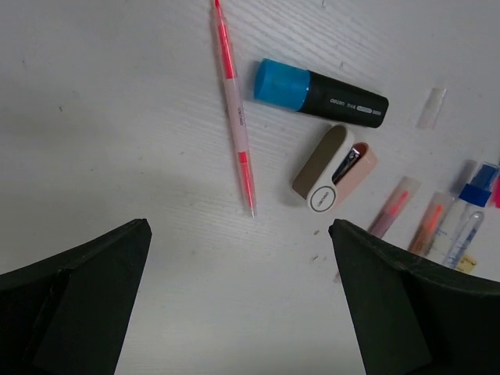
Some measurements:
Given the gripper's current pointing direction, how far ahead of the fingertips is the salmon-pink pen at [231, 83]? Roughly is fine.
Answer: ~4 in.
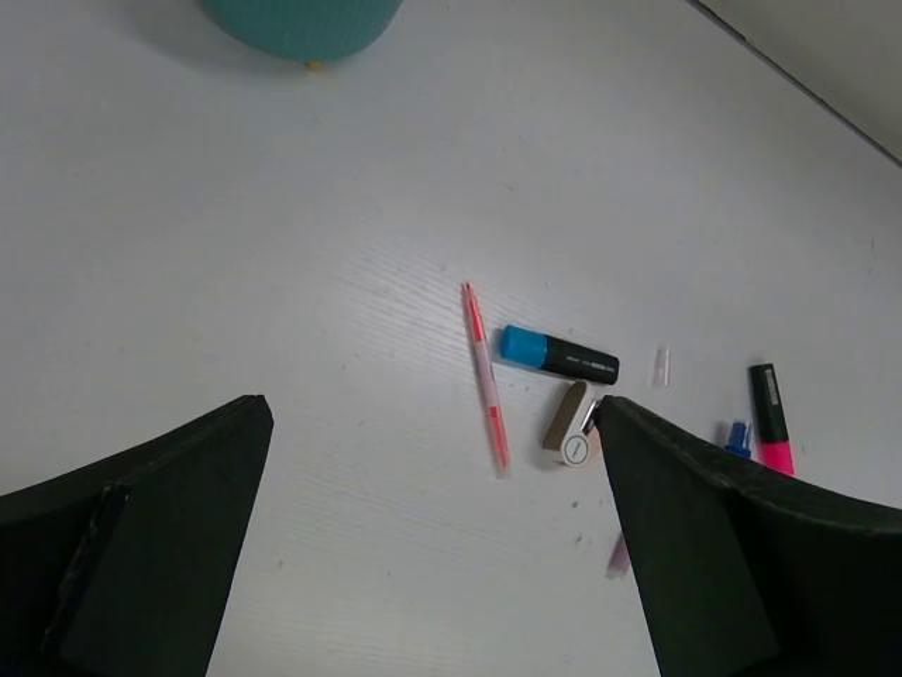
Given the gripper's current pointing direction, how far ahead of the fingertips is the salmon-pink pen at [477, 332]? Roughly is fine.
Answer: ~7 in.
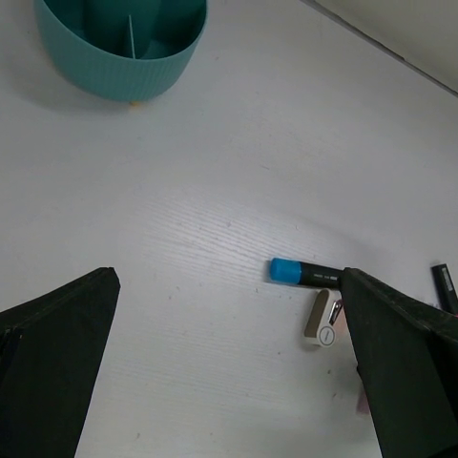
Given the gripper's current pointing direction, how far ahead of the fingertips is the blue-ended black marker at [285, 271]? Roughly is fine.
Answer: ~6 in.
